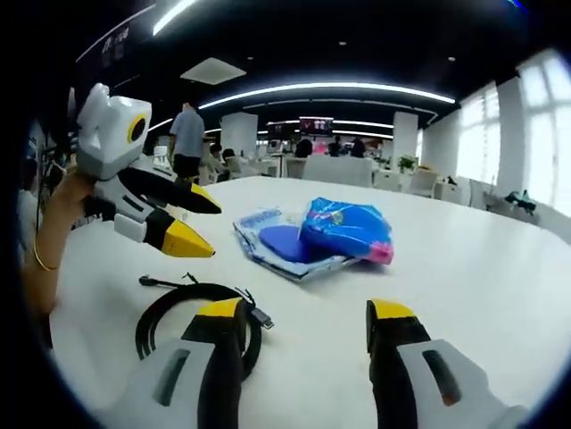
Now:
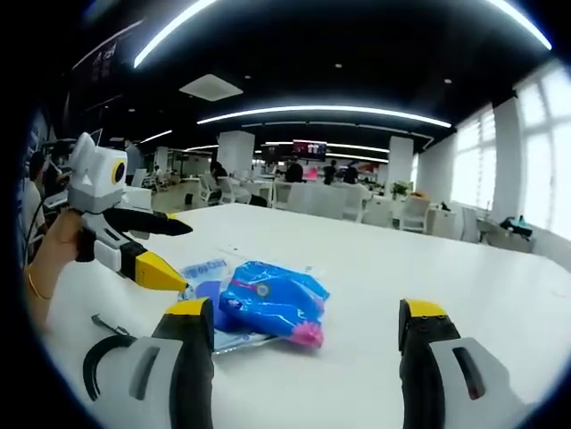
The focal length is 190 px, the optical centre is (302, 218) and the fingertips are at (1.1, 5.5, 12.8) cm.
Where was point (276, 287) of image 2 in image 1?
[349, 214]
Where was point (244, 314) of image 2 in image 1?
[327, 237]
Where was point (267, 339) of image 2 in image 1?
[345, 260]
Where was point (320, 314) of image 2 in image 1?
[390, 232]
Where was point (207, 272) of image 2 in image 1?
[264, 220]
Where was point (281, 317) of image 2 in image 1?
[357, 239]
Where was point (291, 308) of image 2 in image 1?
[364, 230]
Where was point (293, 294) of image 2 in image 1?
[364, 219]
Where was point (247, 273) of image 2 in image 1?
[320, 206]
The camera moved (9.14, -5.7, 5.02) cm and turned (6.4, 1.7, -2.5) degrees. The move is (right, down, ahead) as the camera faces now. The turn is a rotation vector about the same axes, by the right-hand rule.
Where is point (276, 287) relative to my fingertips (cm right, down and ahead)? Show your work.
Same point in image 1: (349, 214)
Lens distortion: small
Without the rotation = (349, 214) rotated by (-6.4, -1.7, 2.5) degrees = (343, 237)
Disparity in x = 343 - 276 = 67 px
Pixels from centre = 343 - 302 = 41 px
Depth = (focal length · move right - pixels from centre · move ahead) / disparity = (190 · 9.14 - 41 · 5.02) / 67 = (1736.6 - 205.82) / 67 = 1530.78 / 67 = 22.8 cm
Right of the camera ≈ -3.4 cm
Down from the camera ≈ 8.7 cm
From the fingertips = (right, down, depth) - fingertips = (-3.4, 8.7, 22.8) - (1.1, 5.5, 12.8) = (-4.5, 3.2, 10.0) cm
Between the fingers? no
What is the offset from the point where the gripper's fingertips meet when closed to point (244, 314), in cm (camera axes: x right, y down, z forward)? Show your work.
Same point in image 1: (327, 237)
Lens distortion: too large to triangulate
Estimated depth ≈ 19.2 cm
Right of the camera ≈ -6.8 cm
Down from the camera ≈ 11.1 cm
From the fingertips = (right, down, depth) - fingertips = (-6.8, 11.1, 19.2) - (1.1, 5.5, 12.8) = (-7.9, 5.6, 6.4) cm
Between the fingers? no
